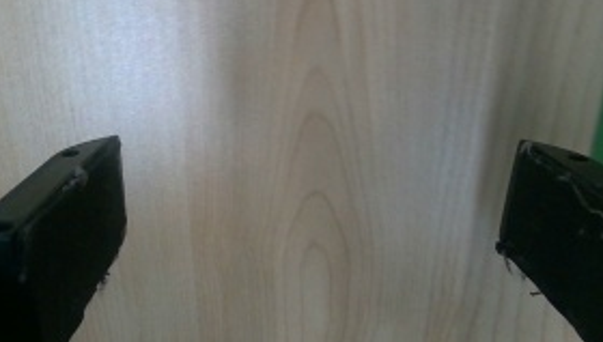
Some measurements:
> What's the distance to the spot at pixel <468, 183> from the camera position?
17.6 centimetres.
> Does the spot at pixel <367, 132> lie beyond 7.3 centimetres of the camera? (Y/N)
Y.
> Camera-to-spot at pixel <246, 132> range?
16.4 centimetres.
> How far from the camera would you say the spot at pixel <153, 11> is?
14.7 centimetres.
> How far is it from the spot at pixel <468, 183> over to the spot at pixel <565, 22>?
6.2 centimetres.
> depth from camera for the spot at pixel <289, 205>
17.5 centimetres.
